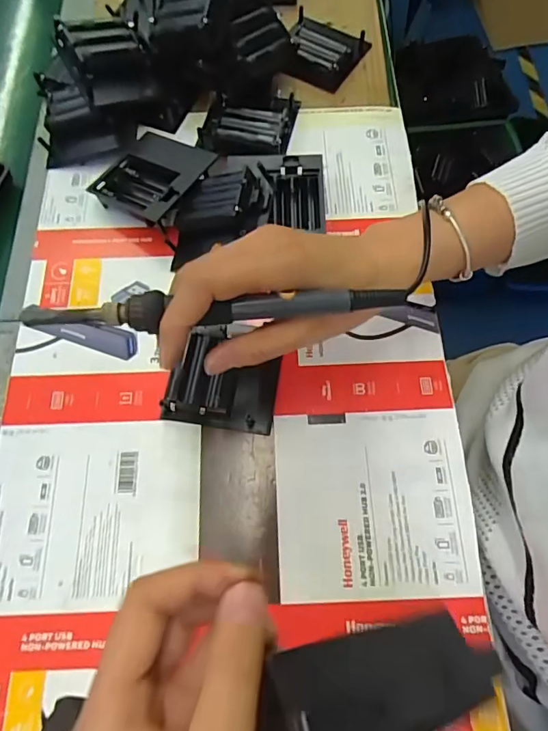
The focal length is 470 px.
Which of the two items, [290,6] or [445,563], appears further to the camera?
[290,6]

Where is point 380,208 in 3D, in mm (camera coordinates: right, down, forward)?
(90, -133, 401)

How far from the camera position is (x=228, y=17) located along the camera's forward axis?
0.389m

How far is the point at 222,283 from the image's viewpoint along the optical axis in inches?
9.04

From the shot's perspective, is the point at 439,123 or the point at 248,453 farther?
the point at 439,123

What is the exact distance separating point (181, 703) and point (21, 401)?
0.776ft

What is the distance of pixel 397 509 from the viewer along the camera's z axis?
12.17 inches

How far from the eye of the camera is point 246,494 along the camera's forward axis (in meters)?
0.315

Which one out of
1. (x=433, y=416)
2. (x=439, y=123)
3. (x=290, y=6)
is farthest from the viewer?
(x=439, y=123)

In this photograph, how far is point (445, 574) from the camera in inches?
11.59

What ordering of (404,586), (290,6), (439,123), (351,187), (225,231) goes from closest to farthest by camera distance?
(404,586) → (225,231) → (351,187) → (290,6) → (439,123)

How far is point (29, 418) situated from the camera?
13.12 inches

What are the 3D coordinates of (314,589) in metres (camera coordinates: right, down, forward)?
(0.025, 0.139, 0.294)

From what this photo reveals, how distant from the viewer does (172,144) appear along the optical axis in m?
0.393

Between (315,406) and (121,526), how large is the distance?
15.2cm

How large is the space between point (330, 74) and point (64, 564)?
18.13 inches

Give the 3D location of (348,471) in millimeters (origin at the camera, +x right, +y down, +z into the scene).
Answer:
(50, 72, 320)

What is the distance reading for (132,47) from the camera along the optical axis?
0.402 meters

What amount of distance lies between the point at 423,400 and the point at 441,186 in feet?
2.421

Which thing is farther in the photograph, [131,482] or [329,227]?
[329,227]

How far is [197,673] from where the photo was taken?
0.195 m

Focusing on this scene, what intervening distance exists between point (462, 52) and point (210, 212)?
40.01 inches

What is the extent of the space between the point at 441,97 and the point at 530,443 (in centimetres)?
100.2
